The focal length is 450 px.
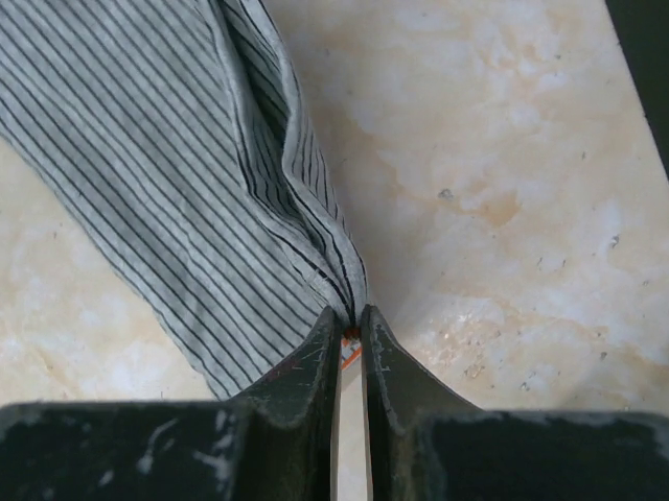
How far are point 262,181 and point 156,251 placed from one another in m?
0.070

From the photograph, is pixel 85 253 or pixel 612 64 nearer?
pixel 612 64

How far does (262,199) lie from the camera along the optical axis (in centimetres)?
20.3

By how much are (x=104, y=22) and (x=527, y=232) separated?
0.743ft

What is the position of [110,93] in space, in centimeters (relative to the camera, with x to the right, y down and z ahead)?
(-10.8, -7.6, 22.5)

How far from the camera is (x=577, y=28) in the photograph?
20.4cm

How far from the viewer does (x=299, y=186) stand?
17.9 cm

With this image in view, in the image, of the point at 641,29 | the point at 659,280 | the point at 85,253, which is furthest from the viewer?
the point at 85,253

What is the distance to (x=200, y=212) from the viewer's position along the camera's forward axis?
0.738 ft

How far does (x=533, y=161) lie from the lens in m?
0.210

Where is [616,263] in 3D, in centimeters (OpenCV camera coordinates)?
(13.7, 0.6, 20.9)

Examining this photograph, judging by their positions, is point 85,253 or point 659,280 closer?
point 659,280

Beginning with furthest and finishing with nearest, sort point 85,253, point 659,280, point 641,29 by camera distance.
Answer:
point 85,253
point 659,280
point 641,29

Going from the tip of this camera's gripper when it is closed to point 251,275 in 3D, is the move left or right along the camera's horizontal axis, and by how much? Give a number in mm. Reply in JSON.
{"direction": "left", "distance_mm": 47}

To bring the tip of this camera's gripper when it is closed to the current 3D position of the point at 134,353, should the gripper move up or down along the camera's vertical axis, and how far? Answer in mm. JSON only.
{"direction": "down", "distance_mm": 31}

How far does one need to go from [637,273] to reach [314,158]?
6.47 inches

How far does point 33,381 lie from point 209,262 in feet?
0.374

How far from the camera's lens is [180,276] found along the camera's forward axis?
229 millimetres

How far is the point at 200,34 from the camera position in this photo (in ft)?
0.714

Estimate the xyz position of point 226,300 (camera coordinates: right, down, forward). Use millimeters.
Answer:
(-53, 25, 226)

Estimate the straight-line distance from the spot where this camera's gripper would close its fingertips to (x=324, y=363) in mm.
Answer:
54

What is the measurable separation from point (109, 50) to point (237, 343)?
15.4 centimetres

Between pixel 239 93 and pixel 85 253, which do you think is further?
pixel 85 253

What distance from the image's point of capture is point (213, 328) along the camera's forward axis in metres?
0.228

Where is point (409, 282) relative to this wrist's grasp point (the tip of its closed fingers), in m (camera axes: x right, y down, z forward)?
(0.030, -0.006, 0.071)

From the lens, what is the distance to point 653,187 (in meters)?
0.205

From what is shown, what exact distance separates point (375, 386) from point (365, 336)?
0.031 metres
